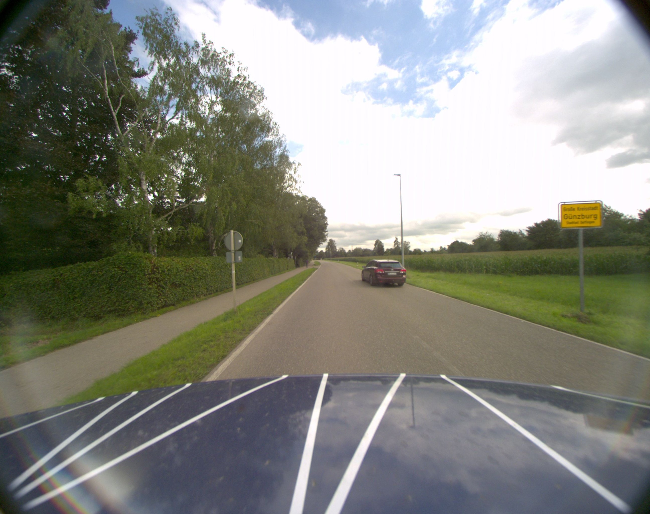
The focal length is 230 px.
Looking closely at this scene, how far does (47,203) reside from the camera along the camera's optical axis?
9820 mm

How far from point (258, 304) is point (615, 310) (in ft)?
38.2

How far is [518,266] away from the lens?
2160 cm

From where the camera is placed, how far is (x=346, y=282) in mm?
15161

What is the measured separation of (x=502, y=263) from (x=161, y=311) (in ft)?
88.8

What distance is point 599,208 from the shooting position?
18.6 ft

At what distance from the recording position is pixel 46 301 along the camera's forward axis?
931 centimetres

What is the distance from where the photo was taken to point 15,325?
10.5 meters

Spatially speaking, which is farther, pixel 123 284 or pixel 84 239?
pixel 84 239

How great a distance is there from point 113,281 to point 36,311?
368cm

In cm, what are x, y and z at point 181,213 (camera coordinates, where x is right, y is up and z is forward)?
(-1041, 328, 1639)

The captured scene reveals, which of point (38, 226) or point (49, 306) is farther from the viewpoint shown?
point (38, 226)

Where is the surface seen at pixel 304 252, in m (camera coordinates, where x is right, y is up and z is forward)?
(-5.53, 1.87, 57.58)

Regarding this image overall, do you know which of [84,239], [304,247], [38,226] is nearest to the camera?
[38,226]

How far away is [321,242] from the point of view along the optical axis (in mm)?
70057

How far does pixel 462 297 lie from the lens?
368 inches

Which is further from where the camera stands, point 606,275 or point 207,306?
point 606,275

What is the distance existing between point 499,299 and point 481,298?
24.4 inches

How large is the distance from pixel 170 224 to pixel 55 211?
531 centimetres

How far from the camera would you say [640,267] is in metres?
20.5

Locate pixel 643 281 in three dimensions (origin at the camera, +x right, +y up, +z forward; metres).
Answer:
(24.12, -1.65, 17.34)

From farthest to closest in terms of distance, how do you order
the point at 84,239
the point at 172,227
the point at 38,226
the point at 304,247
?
1. the point at 304,247
2. the point at 172,227
3. the point at 84,239
4. the point at 38,226

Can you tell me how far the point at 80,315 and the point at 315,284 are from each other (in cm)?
1096
